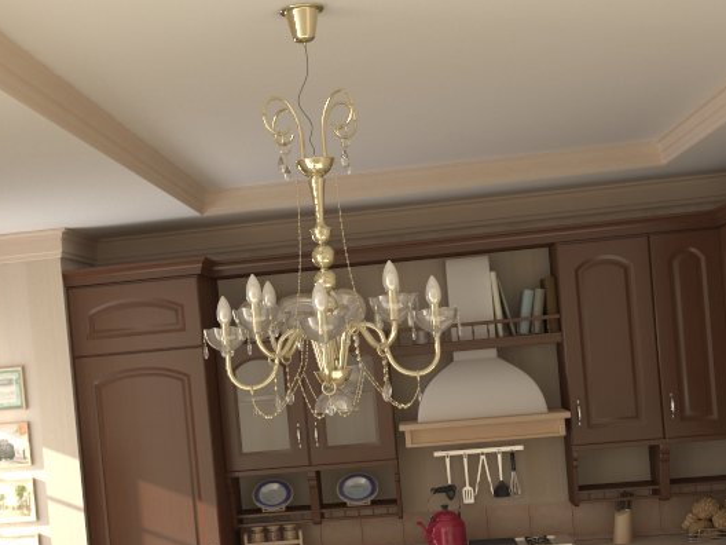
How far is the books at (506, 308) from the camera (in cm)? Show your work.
Opposite edges: (496, 272), (509, 335)
True size ≈ 30.3 cm
Apparent size = √((509 − 496)² + (335 − 272)²) = 64 px
Focal length ≈ 1220 px
Distance = focal length × true size ÷ apparent size = 1220 × 30.3 ÷ 64 = 577.6 cm
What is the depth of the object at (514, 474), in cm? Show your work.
Opposite edges: (512, 452), (516, 496)
True size ≈ 21.2 cm
Apparent size = √((516 − 512)² + (496 − 452)²) = 44 px
Distance = focal length × true size ÷ apparent size = 1220 × 21.2 ÷ 44 = 587.8 cm
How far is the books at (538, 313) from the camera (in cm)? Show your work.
Opposite edges: (538, 287), (537, 333)
True size ≈ 21.5 cm
Apparent size = √((538 − 537)² + (333 − 287)²) = 46 px
Distance = focal length × true size ÷ apparent size = 1220 × 21.5 ÷ 46 = 570.2 cm
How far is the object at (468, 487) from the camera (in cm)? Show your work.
Opposite edges: (468, 454), (468, 504)
True size ≈ 24.4 cm
Apparent size = 504 − 454 = 50 px
Distance = focal length × true size ÷ apparent size = 1220 × 24.4 ÷ 50 = 595.4 cm
